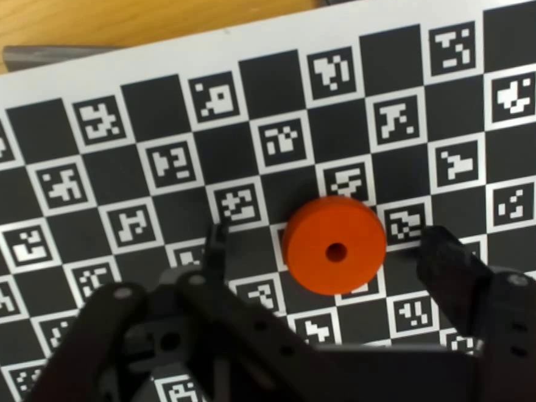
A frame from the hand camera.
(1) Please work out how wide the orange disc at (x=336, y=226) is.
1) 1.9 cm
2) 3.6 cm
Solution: 2
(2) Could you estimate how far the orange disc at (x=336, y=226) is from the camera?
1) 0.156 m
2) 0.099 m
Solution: 1
